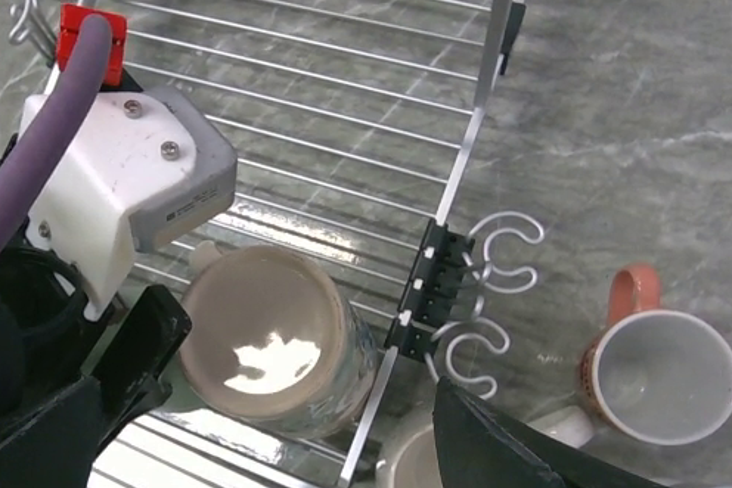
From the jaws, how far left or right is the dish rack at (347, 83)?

right by 2.0 inches

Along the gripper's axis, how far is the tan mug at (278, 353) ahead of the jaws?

2.5 inches

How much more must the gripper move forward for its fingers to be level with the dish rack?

13.3 inches

